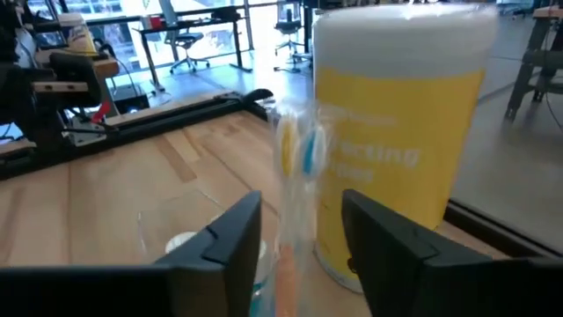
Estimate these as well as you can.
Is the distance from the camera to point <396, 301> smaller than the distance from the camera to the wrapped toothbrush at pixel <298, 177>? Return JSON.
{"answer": true}
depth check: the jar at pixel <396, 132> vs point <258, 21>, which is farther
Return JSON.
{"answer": "point <258, 21>"}
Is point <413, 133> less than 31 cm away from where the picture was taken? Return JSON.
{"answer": true}
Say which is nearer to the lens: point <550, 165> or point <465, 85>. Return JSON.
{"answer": "point <465, 85>"}
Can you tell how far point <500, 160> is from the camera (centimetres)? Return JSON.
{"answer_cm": 212.6}
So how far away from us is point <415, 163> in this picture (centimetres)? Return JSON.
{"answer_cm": 16.9}
